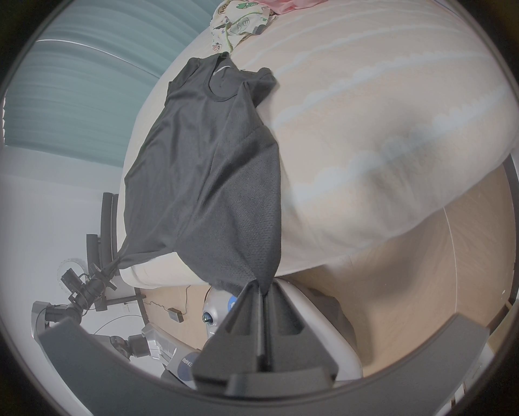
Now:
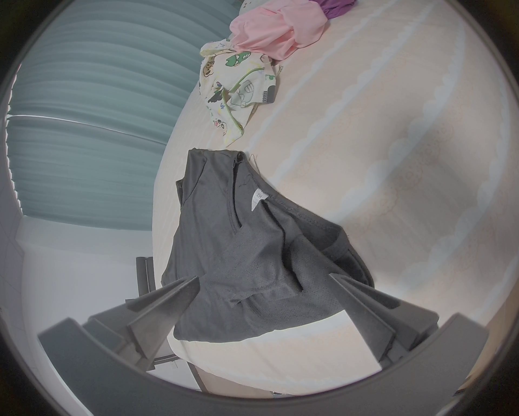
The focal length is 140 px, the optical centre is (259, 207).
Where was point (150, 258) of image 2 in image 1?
[116, 195]
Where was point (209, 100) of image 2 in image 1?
[215, 28]
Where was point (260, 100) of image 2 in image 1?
[251, 31]
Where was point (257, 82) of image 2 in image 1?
[253, 20]
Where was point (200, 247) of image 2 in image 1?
[170, 130]
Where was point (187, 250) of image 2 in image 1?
[157, 141]
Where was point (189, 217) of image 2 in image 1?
[167, 113]
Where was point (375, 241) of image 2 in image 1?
[289, 83]
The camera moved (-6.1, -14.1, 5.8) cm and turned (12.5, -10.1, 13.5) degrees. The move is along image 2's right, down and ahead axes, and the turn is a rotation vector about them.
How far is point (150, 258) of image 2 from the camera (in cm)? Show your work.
In image 1: (116, 195)
Lens distortion: too large to triangulate
Estimated depth ≈ 178.6 cm
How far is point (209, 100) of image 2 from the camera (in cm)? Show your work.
In image 1: (215, 28)
Lens distortion: too large to triangulate
Estimated depth ≈ 22.5 cm
